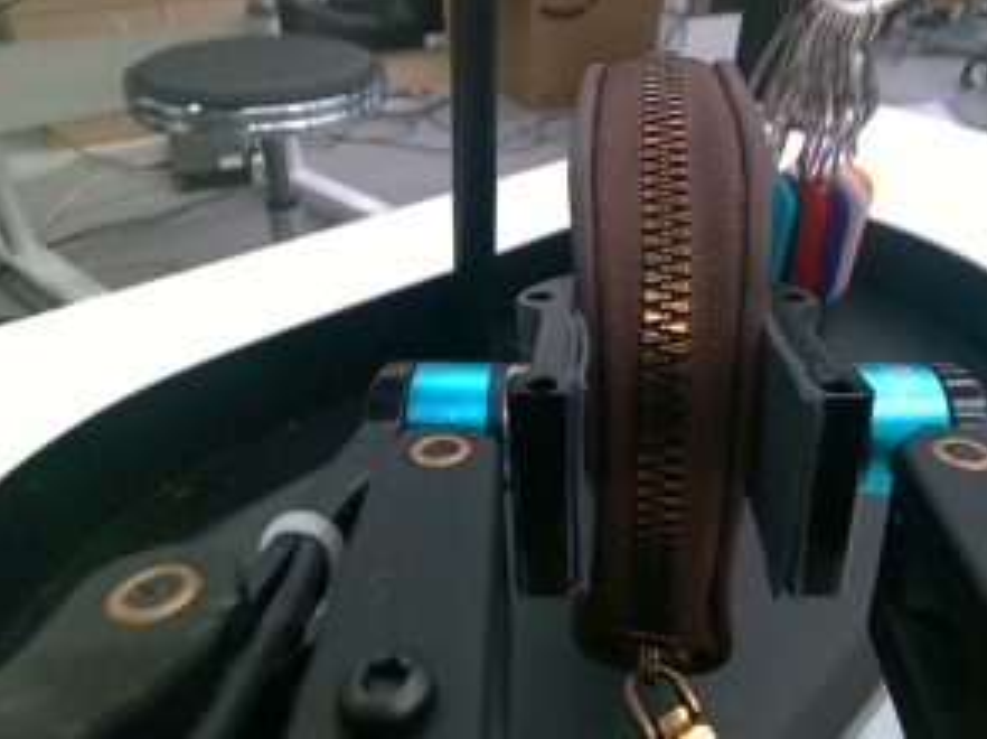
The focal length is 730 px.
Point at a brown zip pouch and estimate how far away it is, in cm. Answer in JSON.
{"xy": [669, 166], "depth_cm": 9.2}
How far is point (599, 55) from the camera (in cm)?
239.6
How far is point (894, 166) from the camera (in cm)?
41.1
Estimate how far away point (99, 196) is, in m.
1.733
